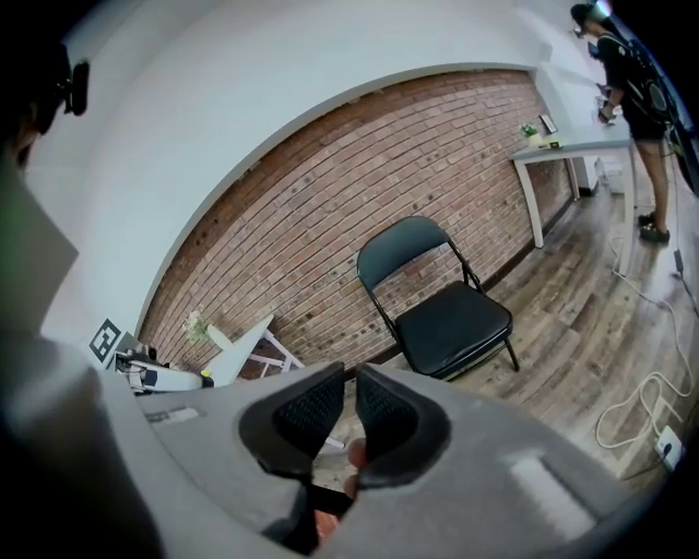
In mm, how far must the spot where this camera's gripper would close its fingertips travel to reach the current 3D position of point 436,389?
62

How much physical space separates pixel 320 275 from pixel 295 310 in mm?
266

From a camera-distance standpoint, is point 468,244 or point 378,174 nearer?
point 378,174

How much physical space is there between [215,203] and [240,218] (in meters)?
0.19

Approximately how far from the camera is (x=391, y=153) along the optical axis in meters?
0.71

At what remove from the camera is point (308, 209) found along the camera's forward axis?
0.78m

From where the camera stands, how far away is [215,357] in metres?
0.99

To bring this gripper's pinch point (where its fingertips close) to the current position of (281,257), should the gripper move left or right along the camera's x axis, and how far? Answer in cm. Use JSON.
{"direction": "left", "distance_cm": 36.8}

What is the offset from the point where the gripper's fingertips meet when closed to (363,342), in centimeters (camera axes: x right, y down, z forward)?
(7.9, 35.5, 95.1)

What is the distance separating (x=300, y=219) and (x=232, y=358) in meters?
0.79

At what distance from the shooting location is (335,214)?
79.5 cm

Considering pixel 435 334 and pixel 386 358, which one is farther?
pixel 386 358

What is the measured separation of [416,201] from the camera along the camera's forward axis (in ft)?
2.63

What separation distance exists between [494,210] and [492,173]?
243mm

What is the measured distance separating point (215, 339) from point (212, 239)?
1.955 feet

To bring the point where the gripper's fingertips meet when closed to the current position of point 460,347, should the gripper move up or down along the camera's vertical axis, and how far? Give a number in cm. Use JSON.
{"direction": "down", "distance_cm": 16.6}

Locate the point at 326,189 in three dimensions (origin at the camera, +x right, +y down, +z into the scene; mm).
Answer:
(-128, -446, 752)

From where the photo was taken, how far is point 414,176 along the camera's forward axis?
2.489 ft

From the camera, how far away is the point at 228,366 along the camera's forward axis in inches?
24.46

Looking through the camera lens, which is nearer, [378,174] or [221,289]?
[378,174]

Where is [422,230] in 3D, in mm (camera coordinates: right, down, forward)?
(308, -218, 688)

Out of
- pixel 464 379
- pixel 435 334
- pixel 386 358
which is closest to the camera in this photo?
pixel 435 334

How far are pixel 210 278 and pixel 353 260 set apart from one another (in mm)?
877

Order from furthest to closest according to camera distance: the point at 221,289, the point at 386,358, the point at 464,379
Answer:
the point at 386,358
the point at 221,289
the point at 464,379

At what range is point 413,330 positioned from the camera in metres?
0.67

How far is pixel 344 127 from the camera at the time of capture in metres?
0.65

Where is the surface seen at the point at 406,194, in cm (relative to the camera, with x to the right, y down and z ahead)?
(28.4, -44.4, 78.8)
